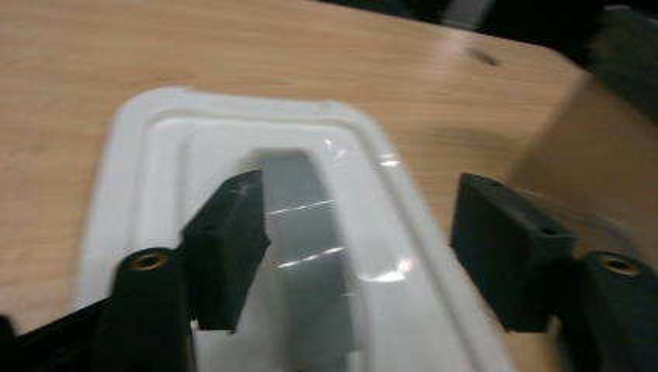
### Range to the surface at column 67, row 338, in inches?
2.3 in

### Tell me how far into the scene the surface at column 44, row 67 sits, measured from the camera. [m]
0.208 m

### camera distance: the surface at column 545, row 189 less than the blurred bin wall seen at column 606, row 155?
no

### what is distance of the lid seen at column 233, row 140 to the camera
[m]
0.213 m

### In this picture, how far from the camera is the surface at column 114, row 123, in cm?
19.2 cm

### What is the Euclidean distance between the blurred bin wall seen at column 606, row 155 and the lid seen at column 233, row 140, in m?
0.221 m

